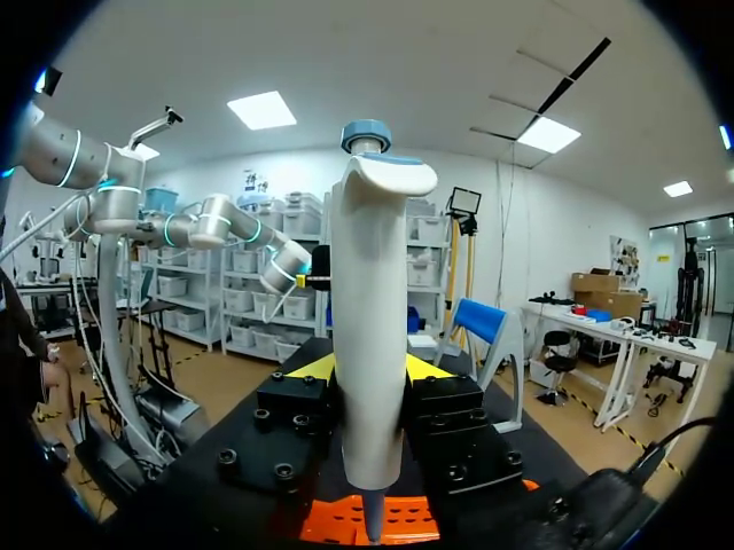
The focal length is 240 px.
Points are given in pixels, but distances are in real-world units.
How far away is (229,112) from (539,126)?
3.213 meters

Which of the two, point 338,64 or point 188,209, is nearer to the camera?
point 338,64

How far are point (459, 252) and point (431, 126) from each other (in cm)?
145.1

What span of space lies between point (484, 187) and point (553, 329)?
211.7cm

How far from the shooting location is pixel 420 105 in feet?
6.168

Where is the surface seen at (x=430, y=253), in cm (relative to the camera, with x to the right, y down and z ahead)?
(49.5, -11.7, 200.4)

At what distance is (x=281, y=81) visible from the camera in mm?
1523

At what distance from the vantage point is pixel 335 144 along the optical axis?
2786 mm

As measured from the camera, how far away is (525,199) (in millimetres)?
2679

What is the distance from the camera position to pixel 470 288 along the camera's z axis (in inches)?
90.86

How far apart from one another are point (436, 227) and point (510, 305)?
1.509 metres

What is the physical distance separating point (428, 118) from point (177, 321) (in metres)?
3.890

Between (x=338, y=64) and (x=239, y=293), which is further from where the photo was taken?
(x=239, y=293)

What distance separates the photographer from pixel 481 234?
2.697 metres

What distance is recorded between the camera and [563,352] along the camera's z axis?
2054 millimetres

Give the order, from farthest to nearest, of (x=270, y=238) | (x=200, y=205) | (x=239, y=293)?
(x=200, y=205), (x=239, y=293), (x=270, y=238)

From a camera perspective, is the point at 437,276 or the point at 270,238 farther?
the point at 437,276

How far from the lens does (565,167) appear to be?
232.3 centimetres

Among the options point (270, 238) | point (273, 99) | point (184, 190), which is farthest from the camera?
point (184, 190)

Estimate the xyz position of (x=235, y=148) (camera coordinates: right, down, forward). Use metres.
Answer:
(-1.886, -1.651, 2.669)

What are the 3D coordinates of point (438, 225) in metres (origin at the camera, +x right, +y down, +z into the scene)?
(0.620, -0.396, 2.172)

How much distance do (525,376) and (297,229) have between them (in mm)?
2906

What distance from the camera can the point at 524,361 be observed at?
2405 mm
